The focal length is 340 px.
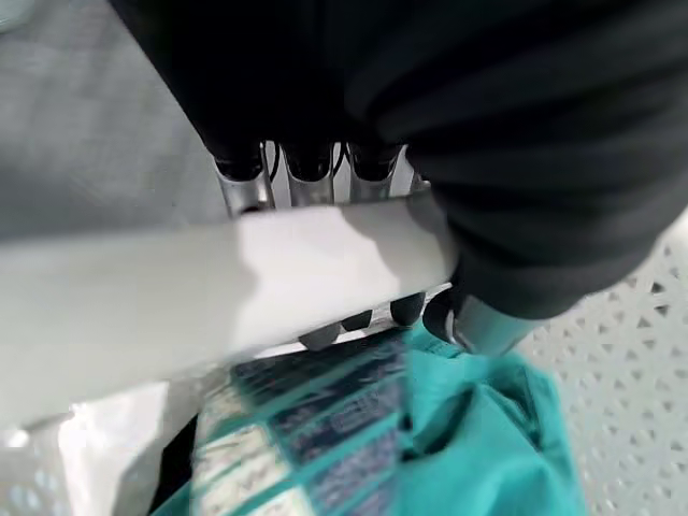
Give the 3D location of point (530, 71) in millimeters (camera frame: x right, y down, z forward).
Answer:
(24, -28, 46)

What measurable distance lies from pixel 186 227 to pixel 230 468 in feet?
0.200

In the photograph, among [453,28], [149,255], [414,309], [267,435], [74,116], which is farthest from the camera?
[74,116]

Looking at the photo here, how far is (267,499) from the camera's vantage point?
0.081m

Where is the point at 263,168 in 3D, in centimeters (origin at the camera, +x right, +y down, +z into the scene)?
(-2.9, -3.7, 11.4)

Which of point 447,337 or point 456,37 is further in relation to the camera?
point 447,337

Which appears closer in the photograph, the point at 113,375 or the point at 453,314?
the point at 113,375

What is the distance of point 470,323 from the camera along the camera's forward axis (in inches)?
3.77

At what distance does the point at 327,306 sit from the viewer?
0.267ft

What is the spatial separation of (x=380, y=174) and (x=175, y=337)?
8.4 cm

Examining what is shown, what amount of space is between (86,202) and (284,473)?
594mm

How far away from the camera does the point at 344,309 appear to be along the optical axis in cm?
8.4

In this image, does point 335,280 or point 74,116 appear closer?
point 335,280

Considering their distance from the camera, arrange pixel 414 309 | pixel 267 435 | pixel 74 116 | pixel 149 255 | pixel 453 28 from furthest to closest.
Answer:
pixel 74 116 > pixel 414 309 > pixel 267 435 > pixel 149 255 > pixel 453 28

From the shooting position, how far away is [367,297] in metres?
0.086

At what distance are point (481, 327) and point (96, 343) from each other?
0.289ft

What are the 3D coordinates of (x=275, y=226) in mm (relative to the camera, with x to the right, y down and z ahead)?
(-18, -12, 79)

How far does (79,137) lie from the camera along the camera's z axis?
51.0 centimetres

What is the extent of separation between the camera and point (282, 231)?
0.257 ft

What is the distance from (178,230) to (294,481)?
6.6cm

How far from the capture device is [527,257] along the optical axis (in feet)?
0.226

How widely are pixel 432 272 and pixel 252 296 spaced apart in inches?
1.93

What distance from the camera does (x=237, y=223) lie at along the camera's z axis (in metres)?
0.077
